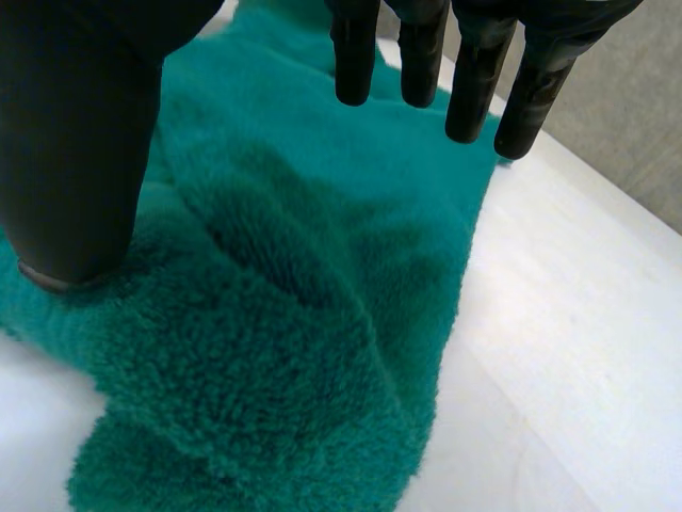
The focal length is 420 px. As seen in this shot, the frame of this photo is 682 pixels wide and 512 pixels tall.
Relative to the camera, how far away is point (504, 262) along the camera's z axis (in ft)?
0.948

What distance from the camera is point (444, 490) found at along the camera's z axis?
0.499 feet

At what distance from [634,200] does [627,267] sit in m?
0.297

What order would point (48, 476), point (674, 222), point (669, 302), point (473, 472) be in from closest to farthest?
point (48, 476)
point (473, 472)
point (669, 302)
point (674, 222)

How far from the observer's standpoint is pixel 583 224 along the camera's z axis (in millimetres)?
412

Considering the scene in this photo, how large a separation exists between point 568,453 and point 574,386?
0.047m

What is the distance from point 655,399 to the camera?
247 mm

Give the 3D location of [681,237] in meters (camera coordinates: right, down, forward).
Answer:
(0.464, -0.020, 0.561)

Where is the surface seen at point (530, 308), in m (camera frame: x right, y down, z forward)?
(0.120, 0.035, 0.261)

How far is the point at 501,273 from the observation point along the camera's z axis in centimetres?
27.7

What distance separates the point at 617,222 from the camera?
472mm

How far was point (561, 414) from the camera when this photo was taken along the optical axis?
0.673 feet

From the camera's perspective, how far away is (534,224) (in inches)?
14.15

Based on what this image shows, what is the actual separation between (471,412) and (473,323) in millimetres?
56

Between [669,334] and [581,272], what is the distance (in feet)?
0.254

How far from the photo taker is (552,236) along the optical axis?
0.359 meters

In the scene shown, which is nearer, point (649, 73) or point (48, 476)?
point (48, 476)

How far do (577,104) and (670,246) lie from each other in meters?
0.273

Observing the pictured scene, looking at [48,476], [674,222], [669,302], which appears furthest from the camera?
[674,222]

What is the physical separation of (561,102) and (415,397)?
663 mm

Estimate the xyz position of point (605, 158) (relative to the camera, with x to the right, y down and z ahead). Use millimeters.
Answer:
(406, -142, 629)

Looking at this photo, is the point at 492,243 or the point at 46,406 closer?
the point at 46,406

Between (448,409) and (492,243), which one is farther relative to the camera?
(492,243)
